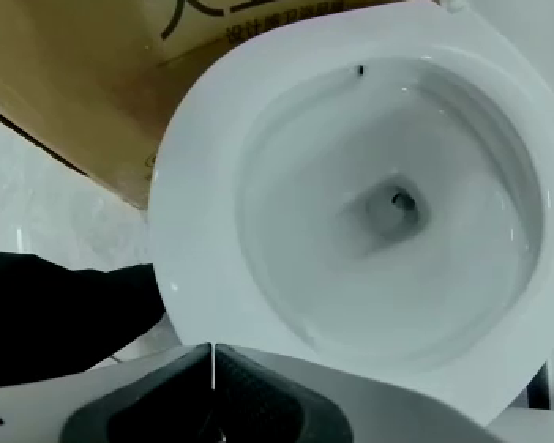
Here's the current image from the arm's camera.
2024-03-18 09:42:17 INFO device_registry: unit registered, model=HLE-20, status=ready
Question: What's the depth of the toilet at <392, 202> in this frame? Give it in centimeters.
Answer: around 41.1 centimeters

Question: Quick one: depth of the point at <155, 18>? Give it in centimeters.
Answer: around 18.8 centimeters

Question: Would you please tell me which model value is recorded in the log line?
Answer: HLE-20

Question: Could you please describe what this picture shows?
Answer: A white toilet bowl is seen from above, with a brown cardboard box beside it and dark gripper parts at the bottom edge.

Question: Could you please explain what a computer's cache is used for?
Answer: A cache keeps frequently used data close at hand so it can be accessed more quickly.

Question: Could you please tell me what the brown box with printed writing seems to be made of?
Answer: Cardboard

